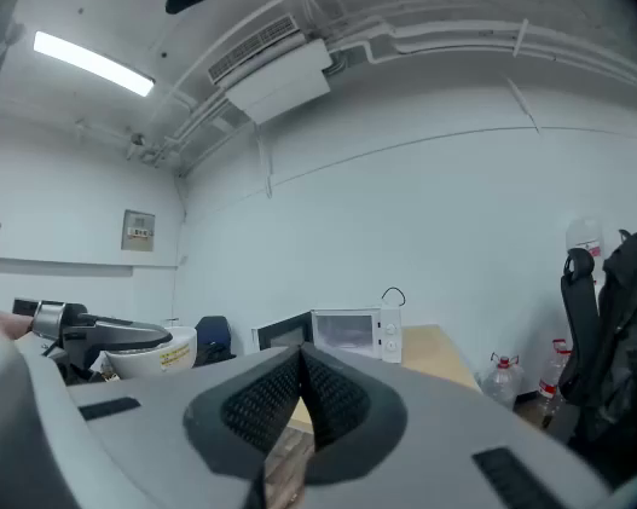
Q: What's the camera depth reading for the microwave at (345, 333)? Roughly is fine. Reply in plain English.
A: I'd estimate 3 ft.
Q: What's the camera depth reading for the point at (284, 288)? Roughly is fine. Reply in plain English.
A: I'd estimate 5 ft.
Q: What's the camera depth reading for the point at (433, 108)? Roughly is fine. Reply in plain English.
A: I'd estimate 4 ft.
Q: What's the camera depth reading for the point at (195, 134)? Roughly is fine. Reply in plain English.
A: I'd estimate 6 ft.
